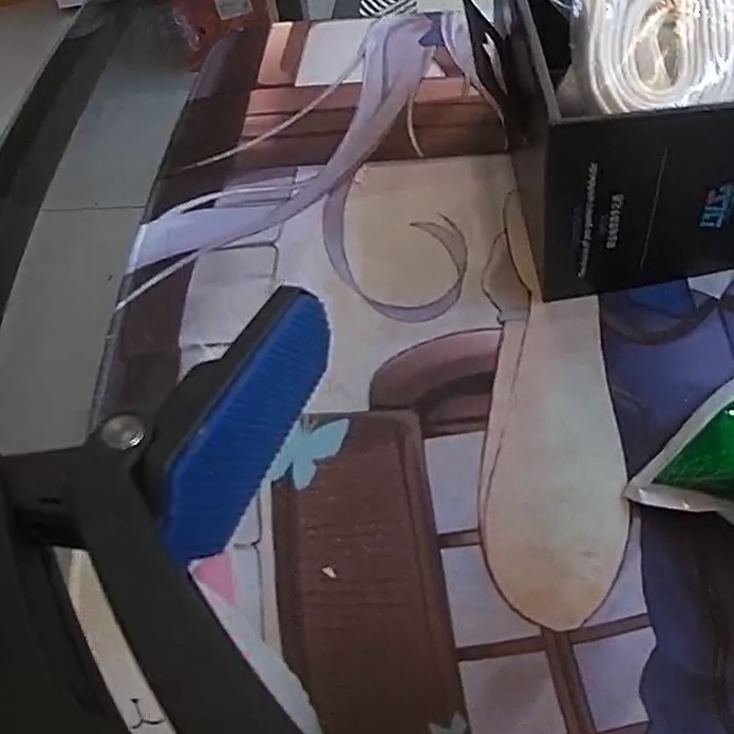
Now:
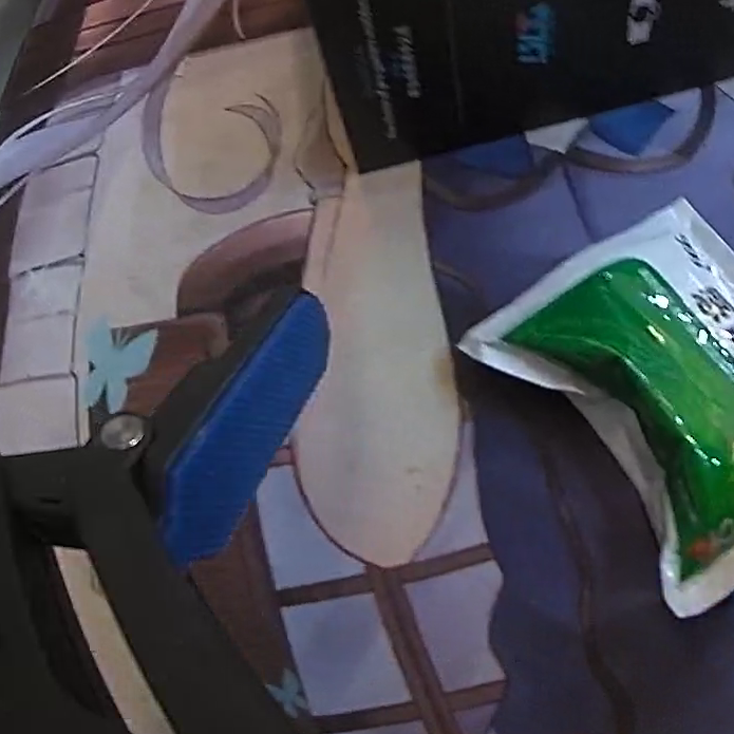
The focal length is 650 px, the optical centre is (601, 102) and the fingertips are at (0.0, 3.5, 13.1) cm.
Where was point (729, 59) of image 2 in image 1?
out of view
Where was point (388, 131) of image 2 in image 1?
[579, 271]
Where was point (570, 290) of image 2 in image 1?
[725, 414]
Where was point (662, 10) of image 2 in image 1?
out of view
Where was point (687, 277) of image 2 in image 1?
out of view
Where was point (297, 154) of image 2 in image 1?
[483, 276]
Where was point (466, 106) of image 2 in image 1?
[648, 256]
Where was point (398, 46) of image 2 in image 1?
[610, 210]
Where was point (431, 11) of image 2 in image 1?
[644, 184]
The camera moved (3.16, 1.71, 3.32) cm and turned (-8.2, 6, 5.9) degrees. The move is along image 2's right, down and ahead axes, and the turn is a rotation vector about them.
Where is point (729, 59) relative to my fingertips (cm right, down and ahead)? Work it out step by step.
In image 1: out of view, so can't triangulate
Depth ≈ 19.6 cm
Right of the camera = (x - centre x) × depth / focal length = (729 - 601) × 19.6 / 650 = 3.9 cm
Down from the camera = (y - centre y) × depth / focal length = (59 - 102) × 19.6 / 650 = -1.3 cm
From the fingertips = (right, down, depth) - fingertips = (3.9, -1.3, 19.6) - (0.0, 3.5, 13.1) = (3.9, -4.8, 6.5) cm
Would the fingertips close on that exact spot? no
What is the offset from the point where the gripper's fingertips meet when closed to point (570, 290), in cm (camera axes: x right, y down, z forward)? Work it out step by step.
In image 1: (725, 414)
Lens distortion: too large to triangulate
Depth ≈ 13.3 cm
Right of the camera ≈ -0.7 cm
Down from the camera ≈ 4.0 cm
From the fingertips = (right, down, depth) - fingertips = (-0.7, 4.0, 13.3) - (0.0, 3.5, 13.1) = (-0.7, 0.5, 0.2) cm
Would the fingertips close on that exact spot? yes
